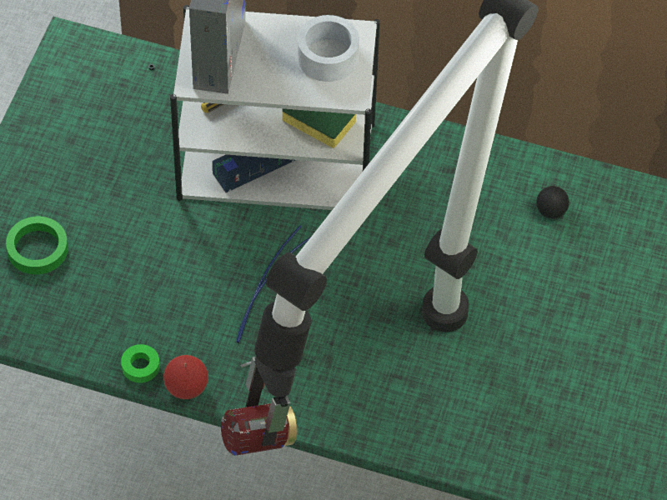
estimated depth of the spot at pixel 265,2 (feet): 16.0
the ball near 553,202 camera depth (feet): 14.1
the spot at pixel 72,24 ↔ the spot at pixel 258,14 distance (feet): 1.6
